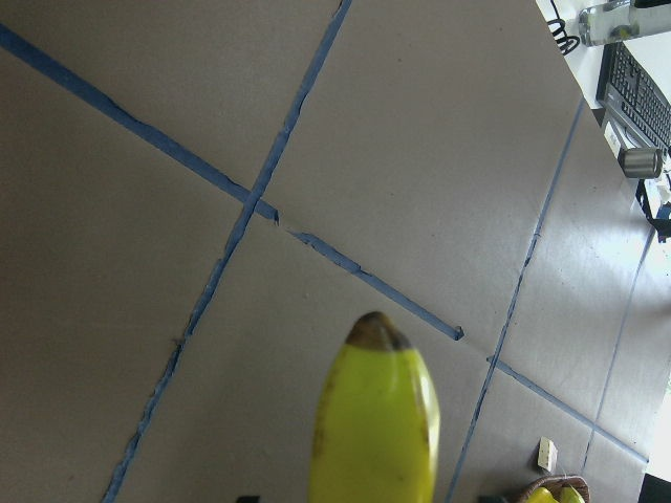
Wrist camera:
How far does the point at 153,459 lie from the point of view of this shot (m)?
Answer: 0.320 m
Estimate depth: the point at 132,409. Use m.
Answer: 0.307 m
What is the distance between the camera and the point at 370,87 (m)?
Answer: 0.414 m
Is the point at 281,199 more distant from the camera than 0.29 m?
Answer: yep
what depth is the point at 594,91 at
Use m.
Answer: 0.930 m
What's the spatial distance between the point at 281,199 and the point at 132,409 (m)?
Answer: 0.174 m
